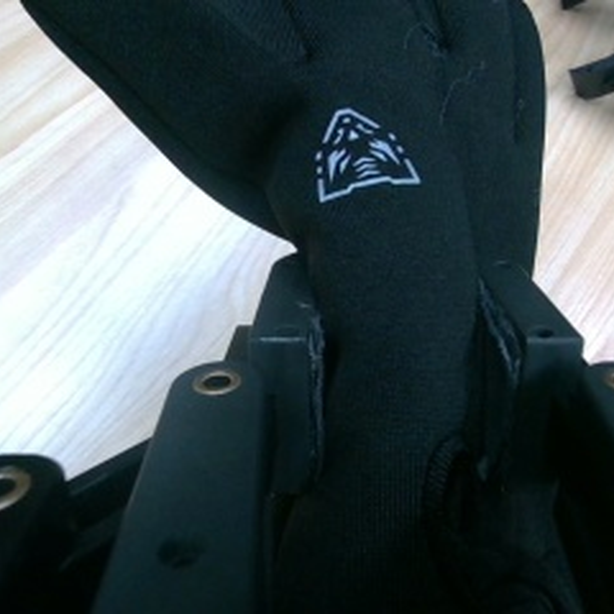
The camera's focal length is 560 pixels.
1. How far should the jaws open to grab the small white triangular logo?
1.5 cm
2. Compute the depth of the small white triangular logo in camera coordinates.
9.5 cm
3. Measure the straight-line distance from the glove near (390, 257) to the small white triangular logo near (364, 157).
1.9 cm
